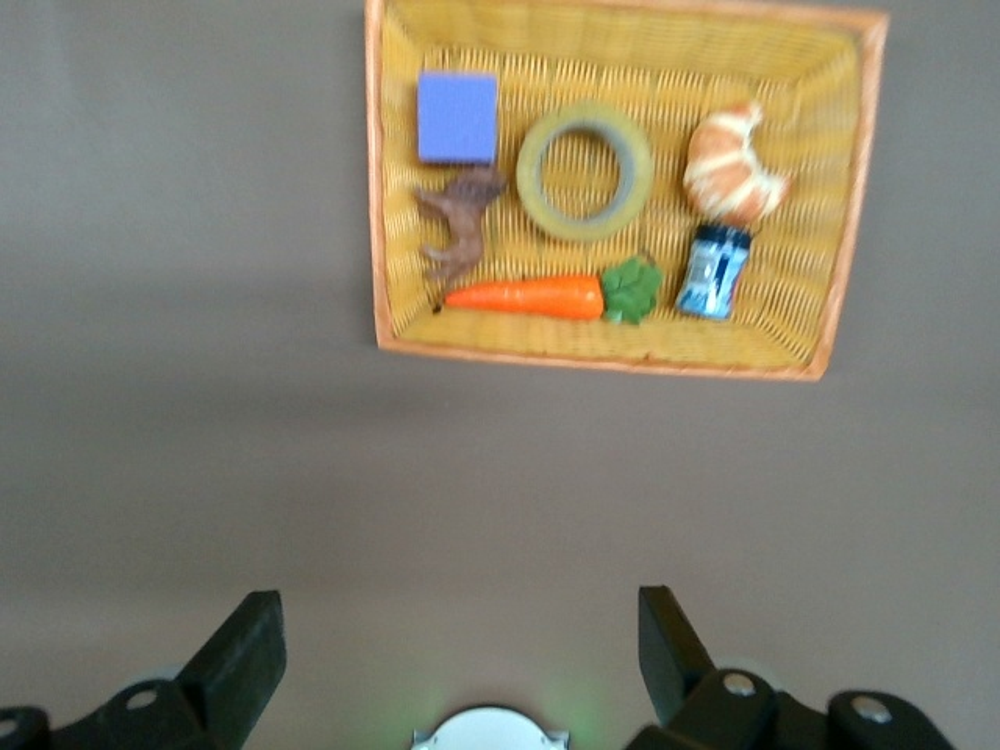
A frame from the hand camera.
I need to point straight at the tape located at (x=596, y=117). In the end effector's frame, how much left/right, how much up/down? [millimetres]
88 millimetres right, 229 millimetres up
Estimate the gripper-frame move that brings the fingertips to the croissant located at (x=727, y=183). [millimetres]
199 millimetres right, 180 millimetres up, 355 millimetres forward
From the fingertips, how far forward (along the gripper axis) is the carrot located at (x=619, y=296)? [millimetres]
382 millimetres
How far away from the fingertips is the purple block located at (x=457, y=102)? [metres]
0.401 metres
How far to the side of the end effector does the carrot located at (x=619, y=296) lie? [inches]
4.6 inches right
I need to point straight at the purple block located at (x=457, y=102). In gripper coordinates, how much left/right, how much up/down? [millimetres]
21 millimetres left, 234 millimetres up
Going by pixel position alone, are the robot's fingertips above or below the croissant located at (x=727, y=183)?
below
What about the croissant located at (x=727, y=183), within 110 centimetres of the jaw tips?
yes
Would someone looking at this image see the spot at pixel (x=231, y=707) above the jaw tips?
no
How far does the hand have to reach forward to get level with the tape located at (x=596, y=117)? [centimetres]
34.5 centimetres
